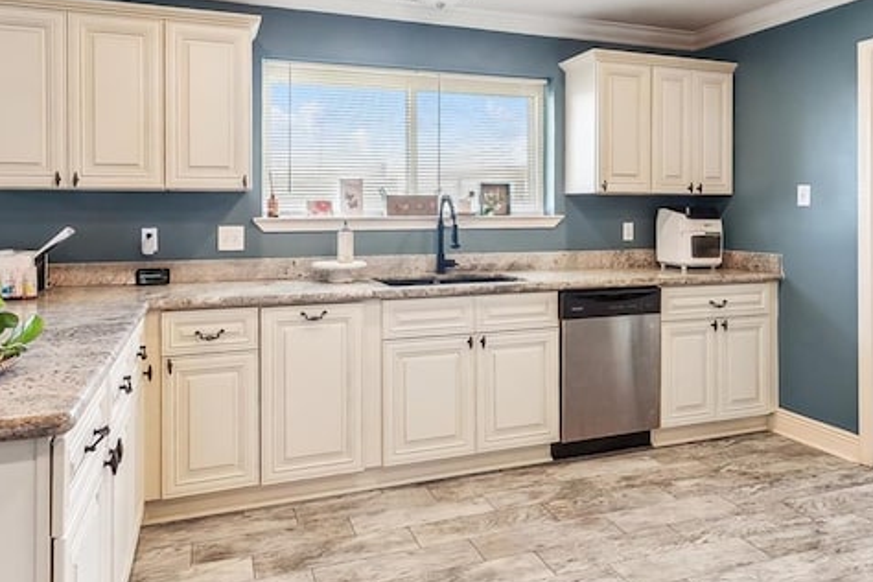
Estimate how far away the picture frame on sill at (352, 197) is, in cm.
337.5
